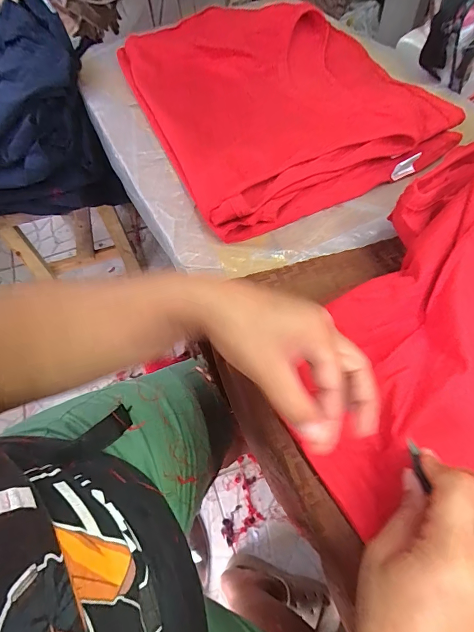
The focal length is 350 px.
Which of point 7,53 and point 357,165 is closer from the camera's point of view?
point 357,165

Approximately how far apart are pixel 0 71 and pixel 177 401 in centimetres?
69.6

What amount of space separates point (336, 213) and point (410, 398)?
23.3 centimetres

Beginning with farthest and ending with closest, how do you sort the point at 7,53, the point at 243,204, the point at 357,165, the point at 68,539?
the point at 7,53
the point at 357,165
the point at 243,204
the point at 68,539

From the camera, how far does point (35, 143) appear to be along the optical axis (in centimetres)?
59.5

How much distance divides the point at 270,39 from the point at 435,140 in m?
0.332

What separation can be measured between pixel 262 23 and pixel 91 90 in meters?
0.307

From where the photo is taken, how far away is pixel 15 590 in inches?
6.15

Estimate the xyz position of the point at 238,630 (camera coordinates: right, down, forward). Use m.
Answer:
(0.002, 0.338, 0.394)

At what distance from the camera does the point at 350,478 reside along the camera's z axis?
27.5cm

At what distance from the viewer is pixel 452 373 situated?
265 millimetres

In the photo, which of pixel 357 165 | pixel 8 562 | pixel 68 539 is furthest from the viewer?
pixel 357 165

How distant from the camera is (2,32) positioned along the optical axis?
619 millimetres

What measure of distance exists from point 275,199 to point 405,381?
0.243 metres

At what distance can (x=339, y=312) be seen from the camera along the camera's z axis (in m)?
0.318

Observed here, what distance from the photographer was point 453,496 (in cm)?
18.8

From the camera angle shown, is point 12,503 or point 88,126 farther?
point 88,126

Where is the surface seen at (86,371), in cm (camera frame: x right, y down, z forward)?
(-10.9, 4.0, 25.9)

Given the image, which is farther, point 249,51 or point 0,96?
point 0,96

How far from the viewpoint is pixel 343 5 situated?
1160mm

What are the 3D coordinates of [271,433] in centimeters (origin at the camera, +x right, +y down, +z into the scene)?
(2.9, 9.8, 30.1)

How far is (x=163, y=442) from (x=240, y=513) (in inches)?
21.56

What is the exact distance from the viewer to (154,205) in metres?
0.425
